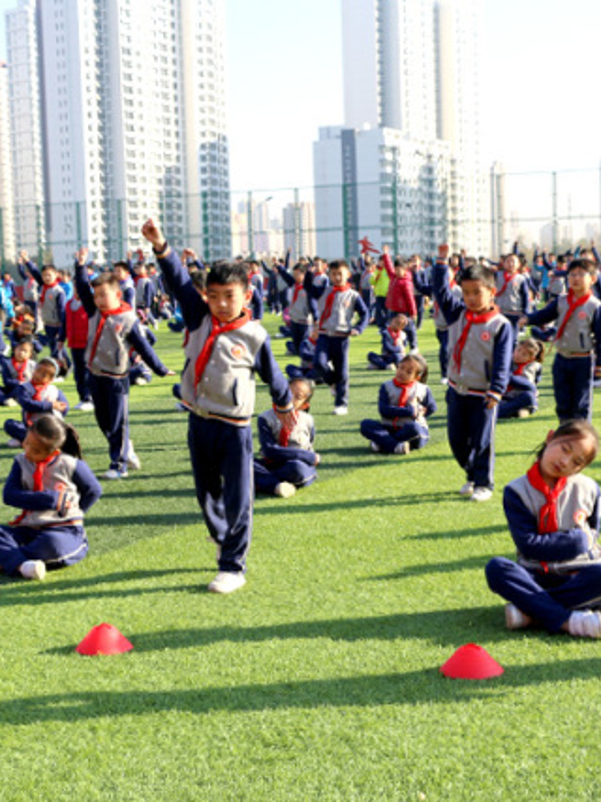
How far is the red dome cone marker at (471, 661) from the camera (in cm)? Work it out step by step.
Edge pixels: (439, 668), (503, 668)
Physical size across the line of sight ≈ 28.3 cm
Size in the image = 503 - 439 = 64 px
Focal length ≈ 1050 px
Depth = focal length · physical size / size in the image = 1050 · 28.3 / 64 = 464.3 cm
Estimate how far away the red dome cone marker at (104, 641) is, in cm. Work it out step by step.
Edge pixels: (75, 647), (133, 646)
Physical size across the line of sight ≈ 28.0 cm
Size in the image = √((133 - 75)² + (647 - 646)²) = 58 px
Depth = focal length · physical size / size in the image = 1050 · 28.0 / 58 = 506.9 cm
